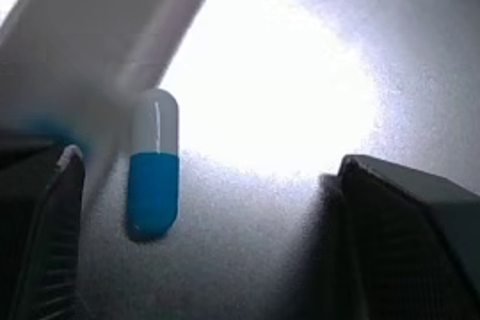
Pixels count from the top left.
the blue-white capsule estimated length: 2.2 cm
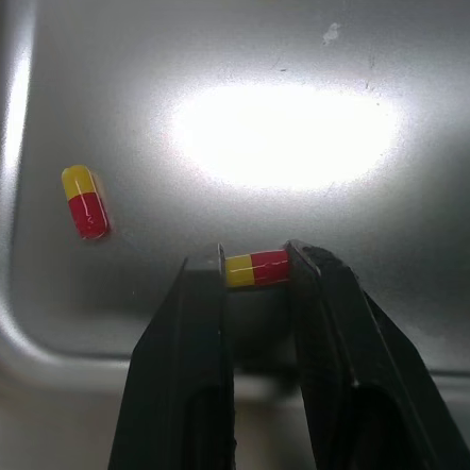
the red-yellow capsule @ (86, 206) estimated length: 1.9 cm
